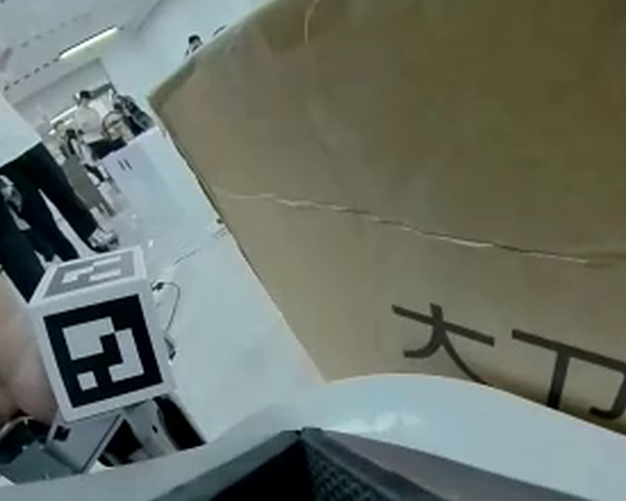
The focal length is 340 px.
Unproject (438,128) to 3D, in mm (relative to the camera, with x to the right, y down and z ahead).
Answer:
(52, -51, 135)

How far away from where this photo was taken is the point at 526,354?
0.179 m

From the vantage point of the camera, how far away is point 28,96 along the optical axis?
14.945 ft

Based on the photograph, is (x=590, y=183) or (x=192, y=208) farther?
(x=192, y=208)

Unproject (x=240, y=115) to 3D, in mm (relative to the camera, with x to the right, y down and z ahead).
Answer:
(-49, -92, 221)

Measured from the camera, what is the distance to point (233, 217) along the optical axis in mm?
360

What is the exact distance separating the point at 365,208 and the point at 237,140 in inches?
4.43

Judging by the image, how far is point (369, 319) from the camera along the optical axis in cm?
29.1

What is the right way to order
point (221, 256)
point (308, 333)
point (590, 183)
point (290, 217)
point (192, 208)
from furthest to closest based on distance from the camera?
1. point (192, 208)
2. point (221, 256)
3. point (308, 333)
4. point (290, 217)
5. point (590, 183)

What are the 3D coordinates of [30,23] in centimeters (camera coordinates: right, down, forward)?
(-375.9, -311.3, 336.8)

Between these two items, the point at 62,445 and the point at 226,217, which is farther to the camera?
the point at 226,217

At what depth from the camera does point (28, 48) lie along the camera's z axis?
12.584 feet

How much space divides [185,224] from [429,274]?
207.2cm

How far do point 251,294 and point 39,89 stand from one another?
631.5 cm

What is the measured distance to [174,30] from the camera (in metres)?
4.979

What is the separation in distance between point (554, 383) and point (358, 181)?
16.9cm

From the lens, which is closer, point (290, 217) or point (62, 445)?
point (62, 445)

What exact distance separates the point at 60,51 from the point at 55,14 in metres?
1.128

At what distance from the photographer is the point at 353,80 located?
5.74 inches

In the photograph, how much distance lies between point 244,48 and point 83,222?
7.600ft

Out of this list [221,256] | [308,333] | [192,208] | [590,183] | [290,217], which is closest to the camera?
[590,183]

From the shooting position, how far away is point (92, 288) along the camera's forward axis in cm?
15.4

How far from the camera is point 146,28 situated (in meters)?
5.179
